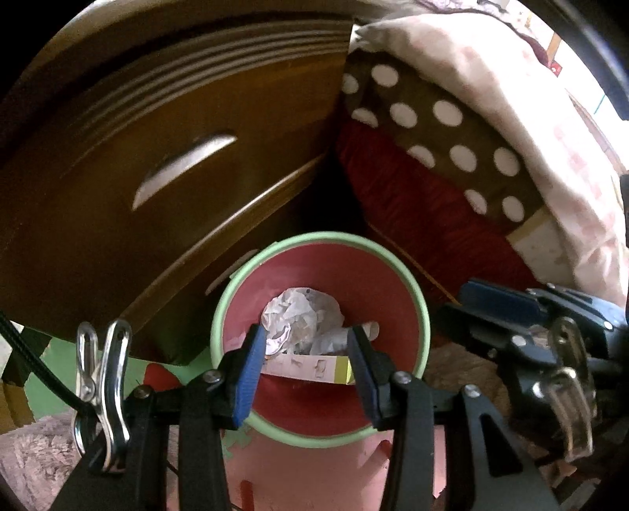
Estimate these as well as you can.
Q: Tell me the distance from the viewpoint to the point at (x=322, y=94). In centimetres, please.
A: around 20.2 cm
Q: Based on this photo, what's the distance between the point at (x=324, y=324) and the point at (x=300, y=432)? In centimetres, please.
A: around 24.0 cm
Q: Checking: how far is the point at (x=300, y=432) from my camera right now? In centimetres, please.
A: around 20.3 cm
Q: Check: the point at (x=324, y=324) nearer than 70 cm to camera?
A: yes
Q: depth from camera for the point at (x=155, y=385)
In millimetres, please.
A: around 375 mm
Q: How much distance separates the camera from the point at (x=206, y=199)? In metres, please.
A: around 0.199 m
